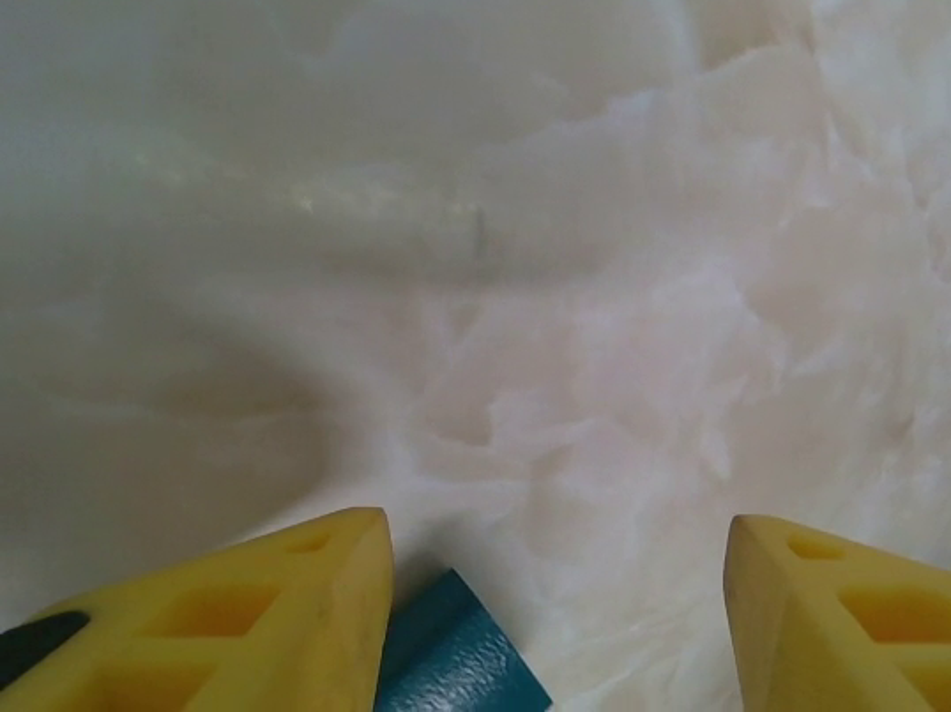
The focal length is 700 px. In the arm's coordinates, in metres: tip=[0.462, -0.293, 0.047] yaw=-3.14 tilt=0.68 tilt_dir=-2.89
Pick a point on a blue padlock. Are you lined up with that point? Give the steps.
Blue padlock: at (449, 651)
Where the gripper would land if lowered vertically: (459, 464)
Error right in the picture ≈ -0.010 m
Error up in the picture ≈ -0.023 m
Picture right, in the arm's axes = (cos(yaw), sin(yaw)) = (cos(-3.14), sin(-3.14)) = (-1.000, -0.002)
Picture up, in the arm's axes = (-sin(yaw), cos(yaw)) = (0.002, -1.000)
Move = error right · picture right + error up · picture up = -0.010 · (-1.000, -0.002) + (-0.023) · (0.002, -1.000) = (0.010, 0.023) m
Target = tip + move = (0.462, -0.293) + (0.010, 0.023) = (0.472, -0.270) m
Distance to move = √(0.010² + 0.023²) = 0.025 m
Lined up (within 0.02 m)? 0.025 ≥ 0.02, so no
